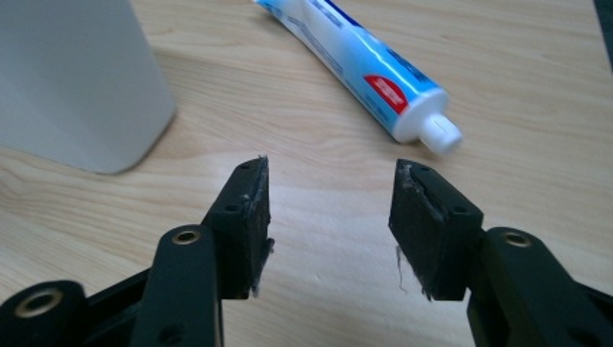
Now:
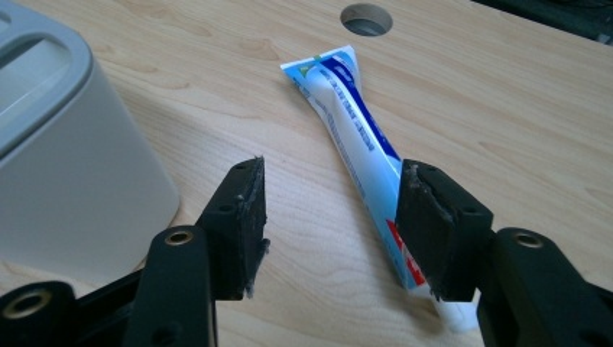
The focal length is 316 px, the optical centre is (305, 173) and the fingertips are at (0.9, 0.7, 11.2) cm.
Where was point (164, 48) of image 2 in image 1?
[145, 8]
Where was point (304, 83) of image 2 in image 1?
[275, 3]
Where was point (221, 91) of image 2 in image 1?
[202, 30]
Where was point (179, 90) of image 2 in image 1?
[164, 34]
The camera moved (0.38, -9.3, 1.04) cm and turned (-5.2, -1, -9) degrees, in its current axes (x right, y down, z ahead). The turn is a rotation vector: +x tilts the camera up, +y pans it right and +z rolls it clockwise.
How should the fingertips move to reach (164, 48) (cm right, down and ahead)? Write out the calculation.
In image 1: (145, 8)
Lens distortion: small
With the camera's turn undone = (145, 8) rotated by (5.2, 1, 9) degrees = (174, -53)
Parallax in y = -53 − 48 = -101 px
Pixels from centre = -53 − 173 = -226 px
Depth = (focal length × move down − pixels from centre × move ahead) ÷ parallax = (316 × (-9.3) − (-226) × 1.04) ÷ (-101) = (-2938.8 − (-235.04)) ÷ (-101) = -2703.76 ÷ (-101) = 26.8 cm
Right of the camera ≈ -12.1 cm
Down from the camera ≈ -10.7 cm
Offset = (right, down, depth) − fingertips = (-12.1, -10.7, 26.8) − (0.9, 0.7, 11.2) = (-13.0, -11.4, 15.6) cm
Between the fingers? no
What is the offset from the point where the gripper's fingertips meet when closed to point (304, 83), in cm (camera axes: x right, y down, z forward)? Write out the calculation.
In image 1: (275, 3)
Lens distortion: small
With the camera's turn undone = (275, 3) rotated by (5.2, 1, 9) degrees = (310, -38)
Parallax in y = -38 − 83 = -121 px
Pixels from centre = -38 − 173 = -211 px
Depth = (focal length × move down − pixels from centre × move ahead) ÷ parallax = (316 × (-9.3) − (-211) × 1.04) ÷ (-121) = (-2938.8 − (-219.44)) ÷ (-121) = -2719.36 ÷ (-121) = 22.5 cm
Right of the camera = (x − centre x) × depth ÷ focal length = (304 − 305) × 22.5 ÷ 316 = -0.1 cm
Down from the camera = (y − centre y) × depth ÷ focal length = (83 − 173) × 22.5 ÷ 316 = -6.4 cm
Offset = (right, down, depth) − fingertips = (-0.1, -6.4, 22.5) − (0.9, 0.7, 11.2) = (-1.0, -7.1, 11.3) cm
Between the fingers? no
